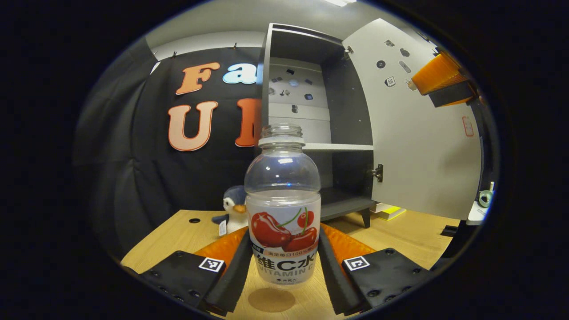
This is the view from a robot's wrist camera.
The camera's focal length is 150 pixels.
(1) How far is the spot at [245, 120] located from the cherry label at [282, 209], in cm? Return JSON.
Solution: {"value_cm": 66.8}
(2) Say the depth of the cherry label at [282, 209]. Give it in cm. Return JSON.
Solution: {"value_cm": 9.3}
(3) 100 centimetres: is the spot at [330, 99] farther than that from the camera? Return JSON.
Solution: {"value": false}
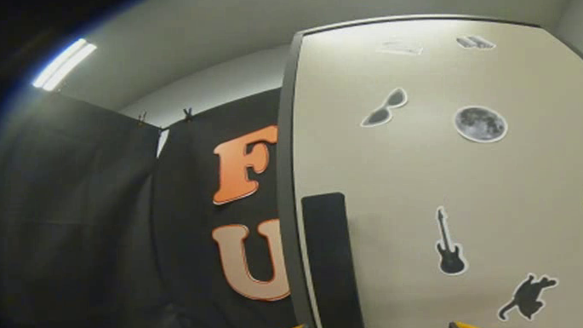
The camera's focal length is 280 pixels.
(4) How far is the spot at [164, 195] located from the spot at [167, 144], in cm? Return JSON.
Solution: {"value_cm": 16.5}
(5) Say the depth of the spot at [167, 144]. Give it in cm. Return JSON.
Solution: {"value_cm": 73.5}
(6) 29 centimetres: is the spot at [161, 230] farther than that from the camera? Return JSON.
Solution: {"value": true}
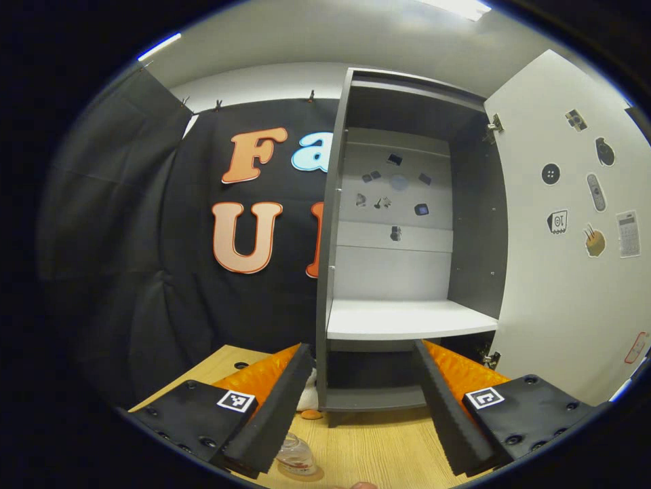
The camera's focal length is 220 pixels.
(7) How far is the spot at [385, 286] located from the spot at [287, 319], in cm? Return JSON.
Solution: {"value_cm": 40.2}
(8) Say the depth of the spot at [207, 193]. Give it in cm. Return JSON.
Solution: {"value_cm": 82.8}
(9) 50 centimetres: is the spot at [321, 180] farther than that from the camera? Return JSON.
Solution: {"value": true}
